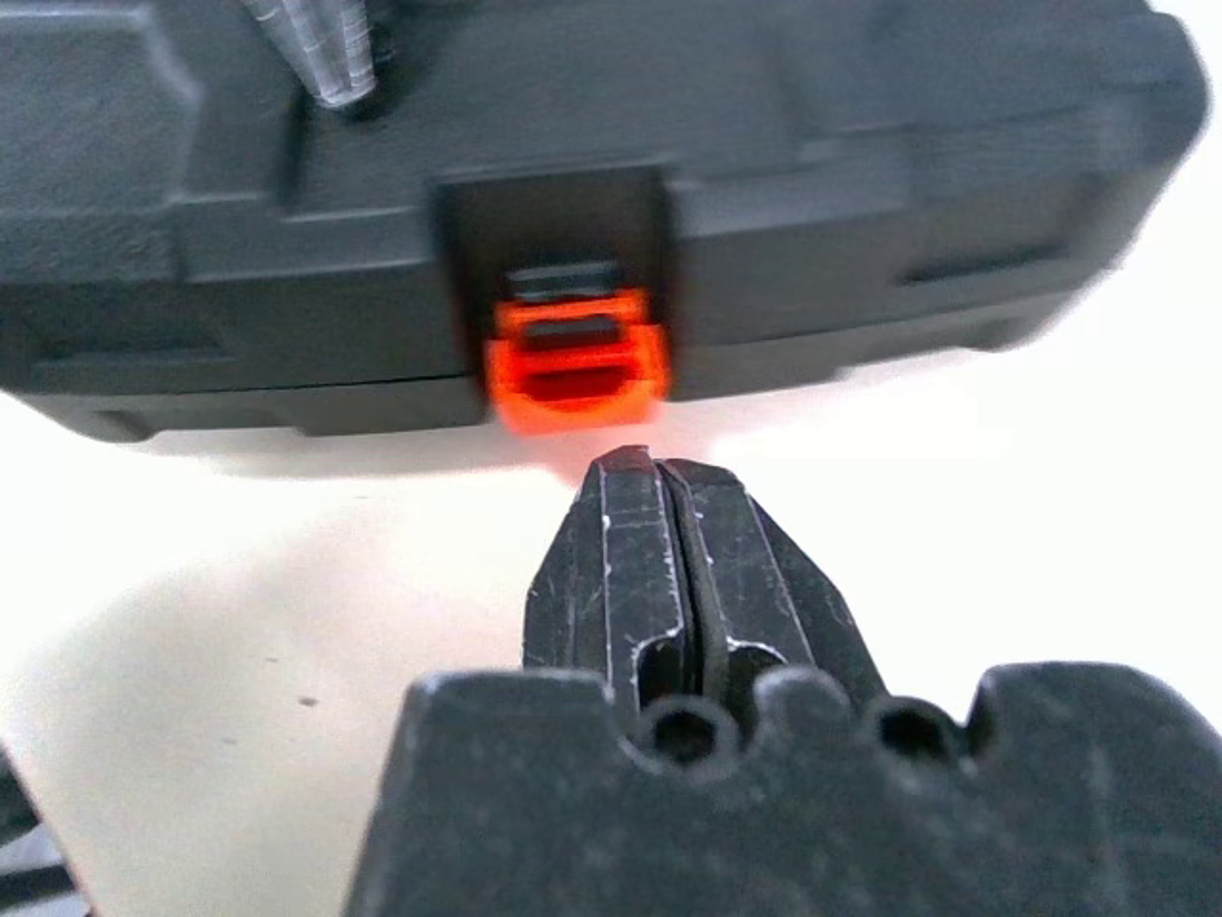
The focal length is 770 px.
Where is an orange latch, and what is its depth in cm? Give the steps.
Pixel: (579, 363)
Endpoints: (487, 371), (665, 354)
Span in pixels = √((665 − 487)² + (371 − 354)²) = 179 px
Actual span ≈ 3.0 cm
Distance = focal length × actual span / span in pixels = 770 × 3.0 / 179 = 12.9 cm
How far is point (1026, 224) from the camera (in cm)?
11.8
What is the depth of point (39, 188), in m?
0.11
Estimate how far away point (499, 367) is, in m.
0.12
